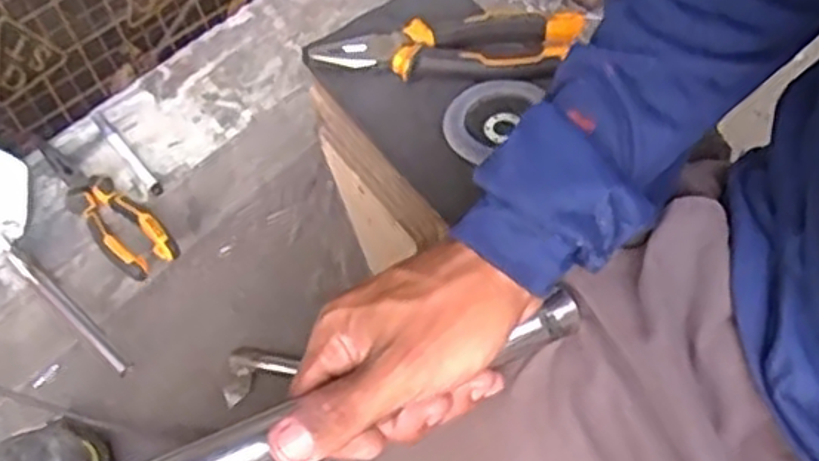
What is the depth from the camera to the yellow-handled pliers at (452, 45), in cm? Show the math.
Edge pixels: (307, 48), (579, 40)
Real span parallel to the image plane ≈ 19.8 cm
Apparent span = √((579 − 307)² + (48 − 40)²) = 272 px
Focal length ≈ 860 px
Depth = focal length × real span ÷ apparent span = 860 × 19.8 ÷ 272 = 62.6 cm
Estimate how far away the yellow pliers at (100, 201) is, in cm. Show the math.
Edge pixels: (42, 141), (163, 261)
Real span parallel to the image plane ≈ 16.5 cm
Apparent span = √((163 − 42)² + (261 − 141)²) = 170 px
Depth = focal length × real span ÷ apparent span = 860 × 16.5 ÷ 170 = 83.5 cm
